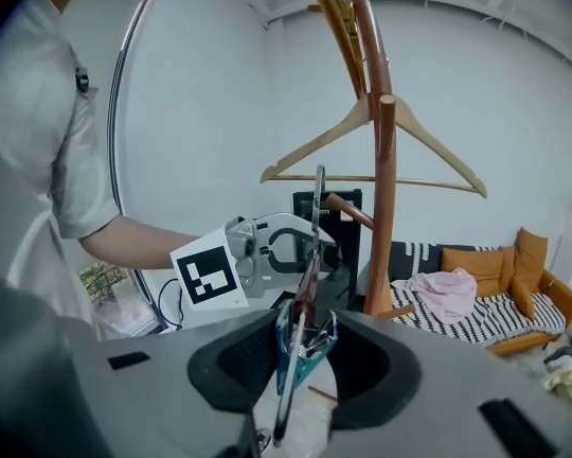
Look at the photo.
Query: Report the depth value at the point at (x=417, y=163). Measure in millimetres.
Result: 848mm
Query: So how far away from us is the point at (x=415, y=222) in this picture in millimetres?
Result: 947mm
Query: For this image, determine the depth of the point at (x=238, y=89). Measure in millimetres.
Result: 855mm
